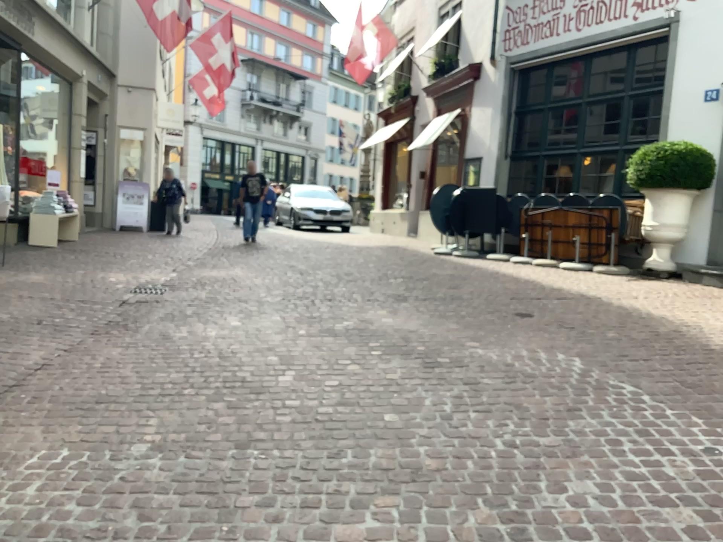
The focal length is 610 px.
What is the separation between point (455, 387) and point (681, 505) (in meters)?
1.47

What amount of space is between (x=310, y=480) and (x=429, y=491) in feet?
1.63

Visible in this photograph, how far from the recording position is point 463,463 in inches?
107

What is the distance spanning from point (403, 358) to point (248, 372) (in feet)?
3.52

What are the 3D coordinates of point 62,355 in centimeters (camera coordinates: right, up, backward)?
(-205, -59, -425)

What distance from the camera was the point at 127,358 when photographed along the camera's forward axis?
4.17 meters

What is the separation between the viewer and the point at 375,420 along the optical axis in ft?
10.4

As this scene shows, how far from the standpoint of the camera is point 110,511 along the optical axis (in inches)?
92.1

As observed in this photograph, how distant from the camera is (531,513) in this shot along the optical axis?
91.3 inches

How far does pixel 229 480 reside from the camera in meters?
2.57

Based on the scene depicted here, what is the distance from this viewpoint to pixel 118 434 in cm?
301

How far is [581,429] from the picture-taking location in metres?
3.05

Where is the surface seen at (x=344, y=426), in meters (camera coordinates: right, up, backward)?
(-0.06, -0.79, -3.10)

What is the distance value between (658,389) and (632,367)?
0.44 m

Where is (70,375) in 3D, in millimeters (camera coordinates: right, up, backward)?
(-1813, -663, -3865)

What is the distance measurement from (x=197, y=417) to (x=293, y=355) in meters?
1.14

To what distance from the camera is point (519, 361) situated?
417 cm
